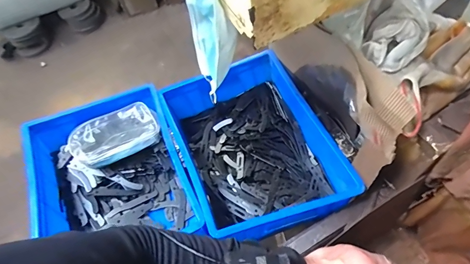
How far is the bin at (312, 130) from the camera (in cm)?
72.3
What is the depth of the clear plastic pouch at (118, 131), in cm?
75.1
